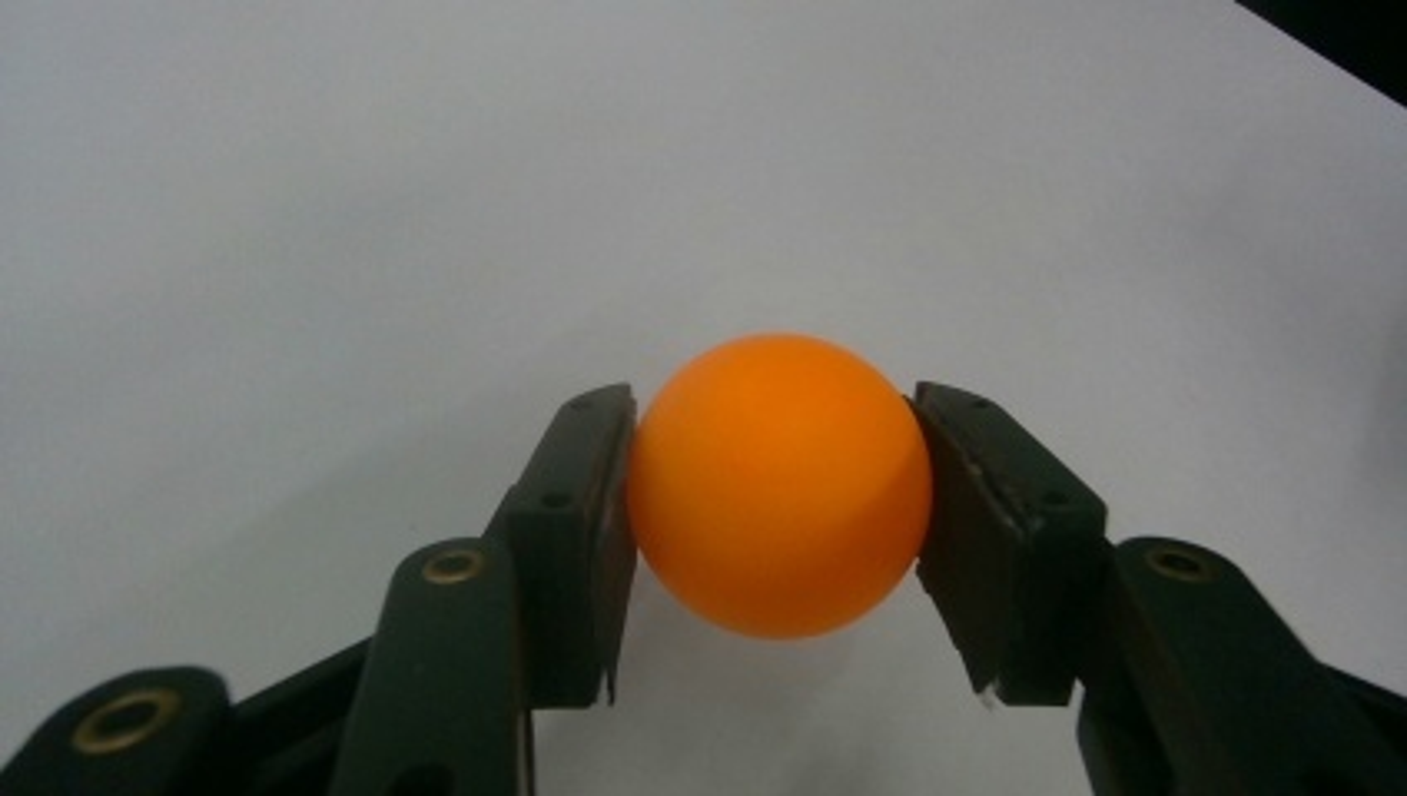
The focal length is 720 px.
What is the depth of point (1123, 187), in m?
0.244
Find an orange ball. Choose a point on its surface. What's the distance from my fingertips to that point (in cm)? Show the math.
Where the fingertips would meet: pixel (765, 446), depth ≈ 11.4 cm
Orange ball: pixel (778, 482), depth ≈ 6.8 cm
Ahead = object depth - fingertip depth = 6.8 - 11.4 = -4.6 cm
Right of the fingertips ≈ -0.3 cm
Down from the fingertips ≈ 0.1 cm
Straight-line distance = √(ahead² + right² + down²) = √((-4.6)² + (-0.3)² + 0.1²) = 4.6 cm
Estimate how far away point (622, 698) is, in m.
0.126
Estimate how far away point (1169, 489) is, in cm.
18.1
